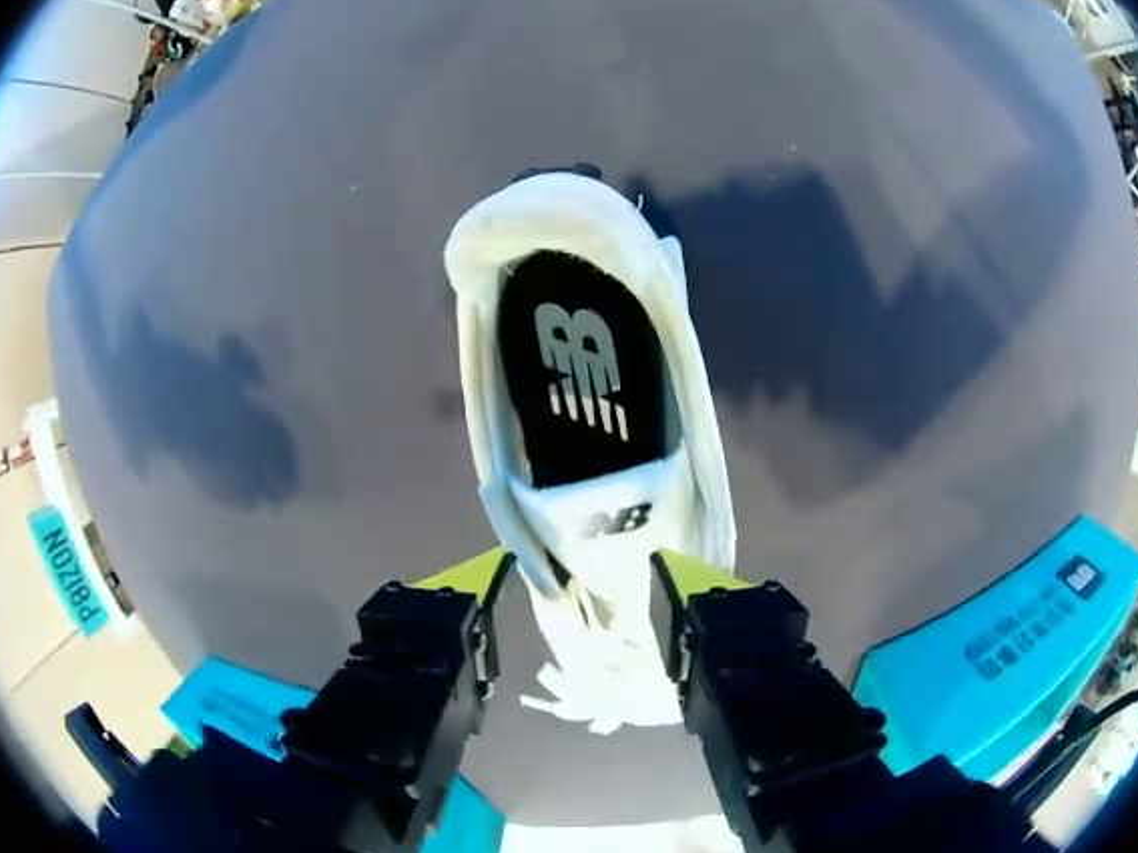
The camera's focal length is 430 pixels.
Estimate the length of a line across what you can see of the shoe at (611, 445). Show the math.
Actual size ≈ 7.7 cm
Opposite edges: (477, 470), (718, 426)
Size in the image = sqrt((718 - 477)^2 + (470 - 426)^2) = 245 px
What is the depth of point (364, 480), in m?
0.229
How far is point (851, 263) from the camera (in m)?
0.185
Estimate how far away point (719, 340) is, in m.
0.199
